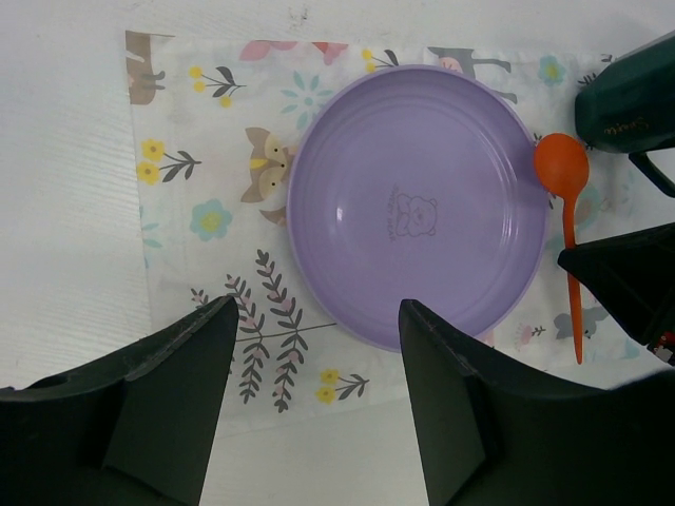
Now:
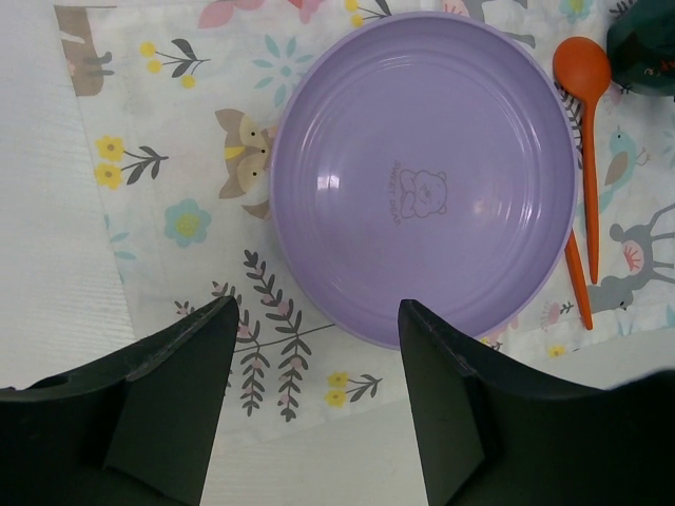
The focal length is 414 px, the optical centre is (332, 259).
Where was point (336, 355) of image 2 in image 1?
[330, 354]
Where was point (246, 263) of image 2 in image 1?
[257, 260]
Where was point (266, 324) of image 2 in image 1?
[270, 317]
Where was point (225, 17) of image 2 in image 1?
[262, 53]
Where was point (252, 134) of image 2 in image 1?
[275, 150]
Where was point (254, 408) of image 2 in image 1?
[251, 396]
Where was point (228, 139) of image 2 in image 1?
[254, 152]
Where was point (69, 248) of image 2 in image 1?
[104, 231]
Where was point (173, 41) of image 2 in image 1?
[217, 68]
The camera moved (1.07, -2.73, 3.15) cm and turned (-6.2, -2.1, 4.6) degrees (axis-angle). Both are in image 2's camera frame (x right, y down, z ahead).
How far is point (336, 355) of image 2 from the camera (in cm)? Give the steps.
Same point in image 1: (330, 354)
Lens distortion: small
Without the rotation = (330, 354) rotated by (6.2, 2.1, -4.6) degrees = (351, 307)
Parallax in y = 307 − 355 = -48 px
Pixels from centre = 307 − 259 = 48 px
Depth = (focal length × move down − pixels from centre × move ahead) / parallax = (414 × (-2.73) − 48 × 3.15) / (-48) = (-1130.22 − 151.2) / (-48) = -1281.42 / (-48) = 26.7 cm
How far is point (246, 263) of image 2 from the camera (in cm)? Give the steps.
Same point in image 1: (257, 260)
Lens distortion: small
Without the rotation = (257, 260) rotated by (6.2, 2.1, -4.6) degrees = (271, 221)
Parallax in y = 221 − 263 = -42 px
Pixels from centre = 221 − 259 = -38 px
Depth = (focal length × move down − pixels from centre × move ahead) / parallax = (414 × (-2.73) − (-38) × 3.15) / (-42) = (-1130.22 − (-119.7)) / (-42) = -1010.52 / (-42) = 24.1 cm
